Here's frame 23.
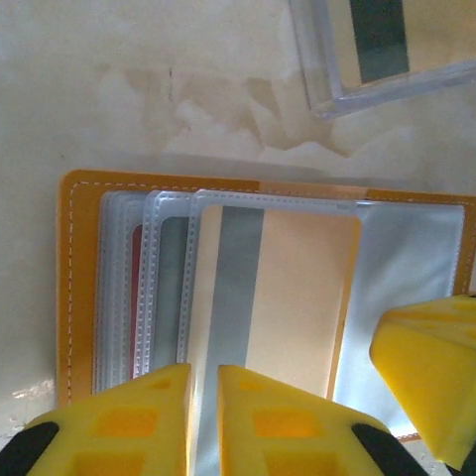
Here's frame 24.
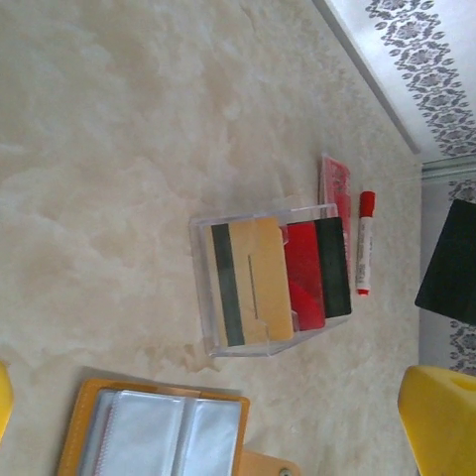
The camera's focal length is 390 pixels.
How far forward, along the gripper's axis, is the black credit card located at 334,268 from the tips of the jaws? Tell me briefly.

Around 213 mm to go.

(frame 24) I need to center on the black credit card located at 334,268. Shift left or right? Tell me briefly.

Right for the black credit card located at 334,268.

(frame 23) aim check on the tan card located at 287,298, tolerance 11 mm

No.

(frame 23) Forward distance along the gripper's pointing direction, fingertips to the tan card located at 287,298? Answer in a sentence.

I'd say 35 mm.

